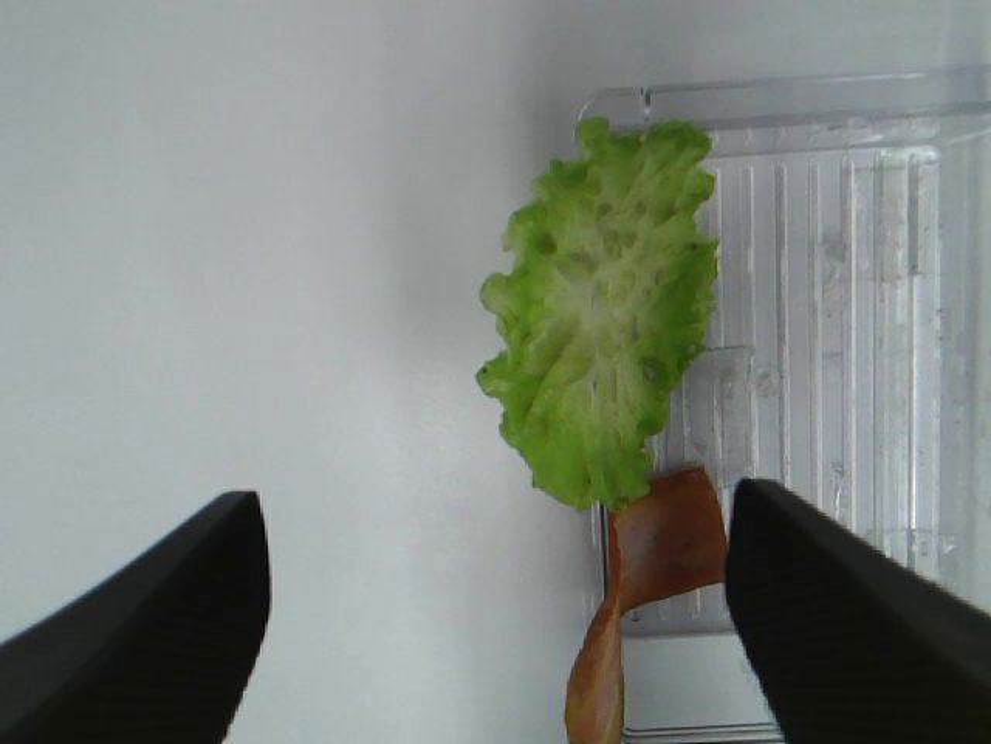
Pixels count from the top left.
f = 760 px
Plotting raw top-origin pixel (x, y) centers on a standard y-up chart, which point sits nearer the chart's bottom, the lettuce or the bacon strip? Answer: the lettuce
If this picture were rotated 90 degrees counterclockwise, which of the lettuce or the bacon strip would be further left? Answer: the lettuce
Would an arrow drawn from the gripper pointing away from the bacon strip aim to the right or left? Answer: left
